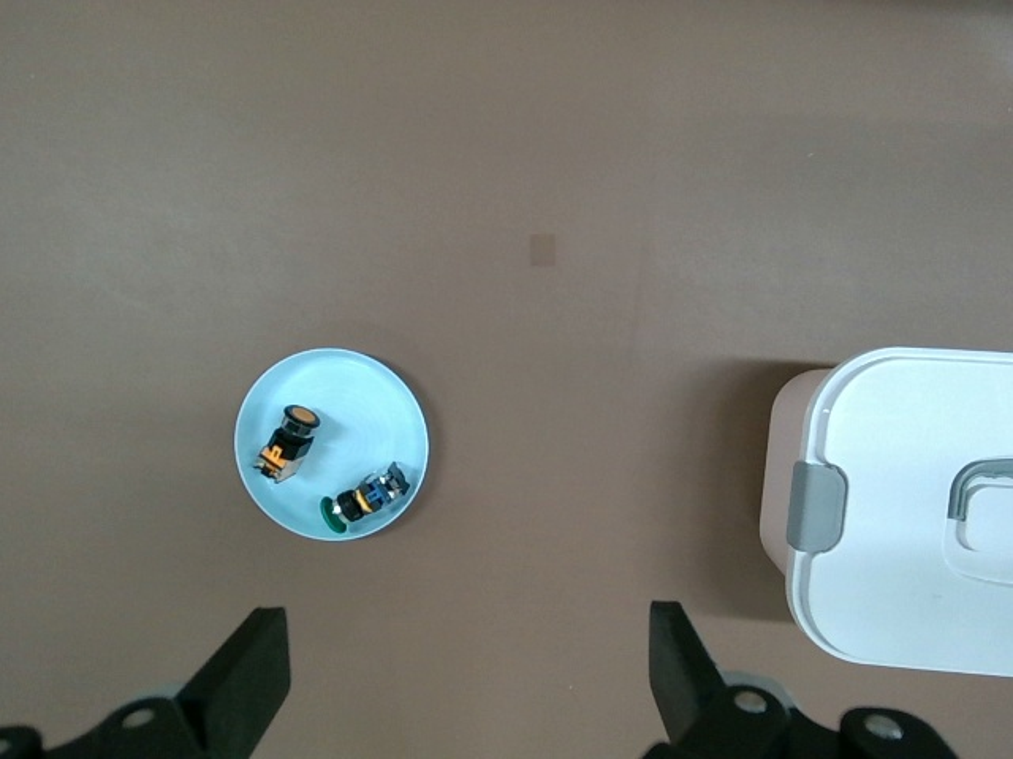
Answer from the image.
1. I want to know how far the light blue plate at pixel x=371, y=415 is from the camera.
23.4in
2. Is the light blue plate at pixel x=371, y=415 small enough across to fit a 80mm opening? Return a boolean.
False
